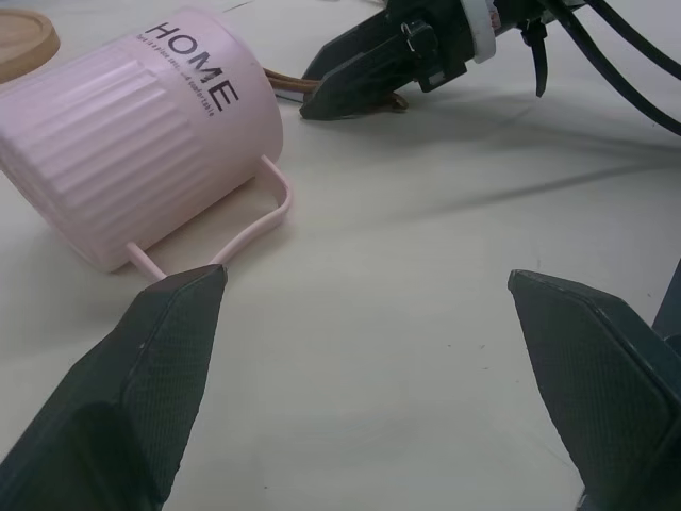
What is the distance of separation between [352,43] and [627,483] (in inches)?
9.31

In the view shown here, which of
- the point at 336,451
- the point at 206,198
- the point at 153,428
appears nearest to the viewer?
the point at 153,428

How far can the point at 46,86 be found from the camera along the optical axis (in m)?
0.157

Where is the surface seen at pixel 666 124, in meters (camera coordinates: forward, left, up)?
(0.225, -0.178, 0.073)

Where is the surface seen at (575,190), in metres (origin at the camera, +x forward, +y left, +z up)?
(0.205, -0.116, 0.033)

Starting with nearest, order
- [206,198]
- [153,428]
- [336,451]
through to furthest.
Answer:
[153,428] < [336,451] < [206,198]

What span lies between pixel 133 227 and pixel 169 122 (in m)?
0.044

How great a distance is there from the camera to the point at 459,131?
0.781 ft

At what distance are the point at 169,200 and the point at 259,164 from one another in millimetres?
48

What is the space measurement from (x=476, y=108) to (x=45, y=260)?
0.243 m

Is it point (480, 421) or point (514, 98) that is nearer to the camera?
point (480, 421)

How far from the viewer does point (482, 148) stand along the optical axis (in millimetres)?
228

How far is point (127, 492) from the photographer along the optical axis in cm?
6.2

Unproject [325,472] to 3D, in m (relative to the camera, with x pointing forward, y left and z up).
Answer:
(0.127, 0.005, -0.065)

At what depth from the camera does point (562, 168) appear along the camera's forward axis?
0.708 ft

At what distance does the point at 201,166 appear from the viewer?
17.8cm

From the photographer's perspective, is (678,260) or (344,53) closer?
(678,260)

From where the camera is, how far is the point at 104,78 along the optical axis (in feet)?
0.531

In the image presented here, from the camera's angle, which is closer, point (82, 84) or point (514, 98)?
point (82, 84)

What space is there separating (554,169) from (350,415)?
16.5 cm

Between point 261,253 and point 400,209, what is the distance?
6.9 cm

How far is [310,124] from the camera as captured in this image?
0.251 meters

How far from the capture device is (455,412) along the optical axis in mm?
136
